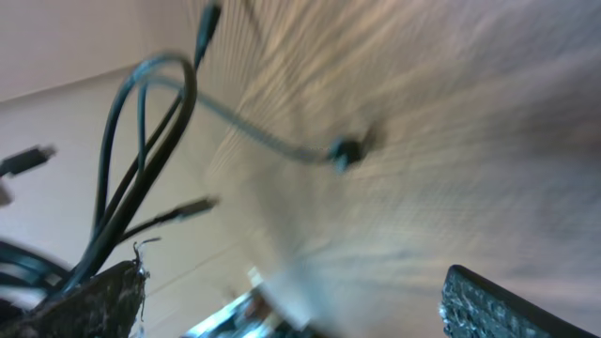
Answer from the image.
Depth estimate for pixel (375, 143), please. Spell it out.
Seventeen centimetres.
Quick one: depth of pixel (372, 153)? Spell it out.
Seventeen centimetres.
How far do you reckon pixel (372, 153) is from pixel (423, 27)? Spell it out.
Seven centimetres.
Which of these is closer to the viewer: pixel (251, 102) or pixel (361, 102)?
Pixel (361, 102).
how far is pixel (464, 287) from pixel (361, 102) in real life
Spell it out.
Ten centimetres.
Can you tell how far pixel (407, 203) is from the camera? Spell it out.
Seventeen centimetres.
